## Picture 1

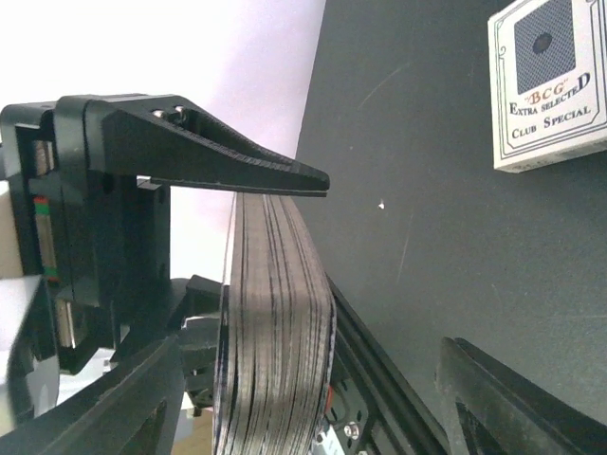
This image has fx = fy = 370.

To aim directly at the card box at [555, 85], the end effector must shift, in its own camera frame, up.
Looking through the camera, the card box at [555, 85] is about 6.8 in away.
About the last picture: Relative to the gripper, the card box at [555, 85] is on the right.
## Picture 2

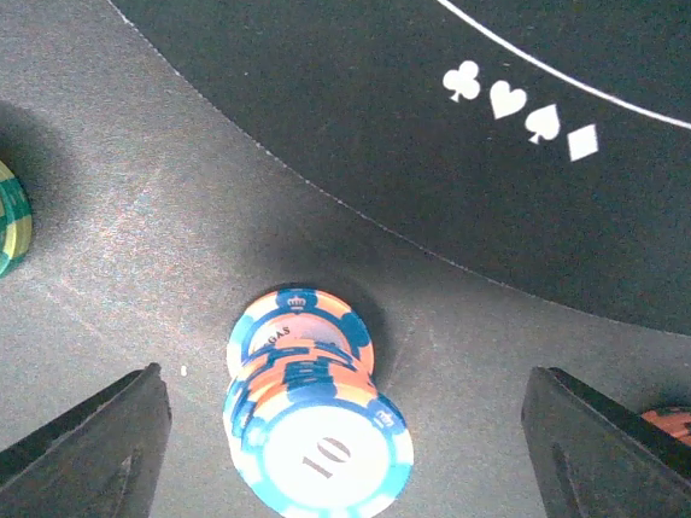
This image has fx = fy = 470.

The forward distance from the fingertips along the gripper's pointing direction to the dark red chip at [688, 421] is 0.8 in.
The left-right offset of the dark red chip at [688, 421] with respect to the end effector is 3.7 in to the right.
